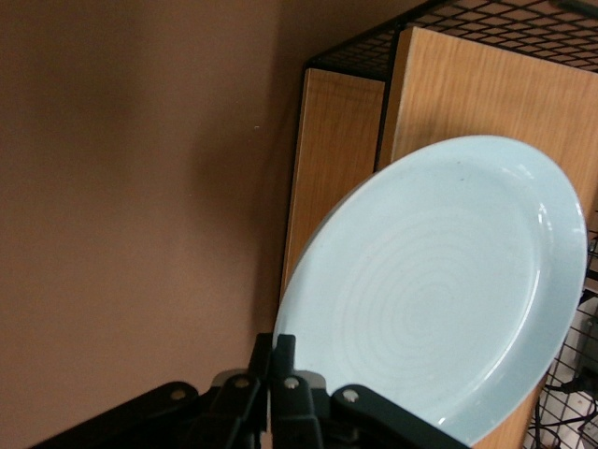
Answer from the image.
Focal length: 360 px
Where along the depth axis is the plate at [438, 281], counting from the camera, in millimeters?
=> About 183 millimeters.
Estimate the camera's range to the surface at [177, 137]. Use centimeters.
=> About 28.7 centimeters.
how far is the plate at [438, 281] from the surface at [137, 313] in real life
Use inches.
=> About 10.0 inches.
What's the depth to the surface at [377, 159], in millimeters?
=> About 192 millimeters.
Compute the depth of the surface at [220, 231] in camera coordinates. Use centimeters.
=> About 31.7 centimeters.
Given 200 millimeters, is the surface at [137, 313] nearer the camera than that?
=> No.
